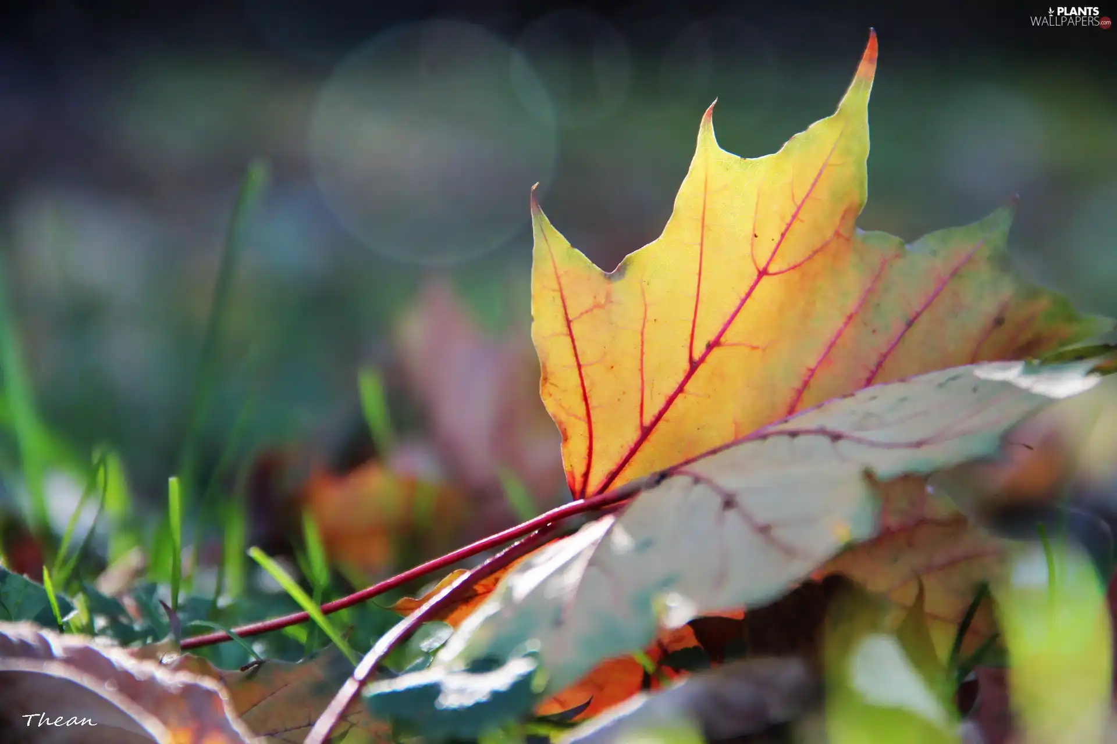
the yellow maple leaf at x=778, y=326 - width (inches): 3.2
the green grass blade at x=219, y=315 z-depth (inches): 11.2
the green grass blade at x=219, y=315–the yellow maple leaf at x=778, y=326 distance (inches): 5.5
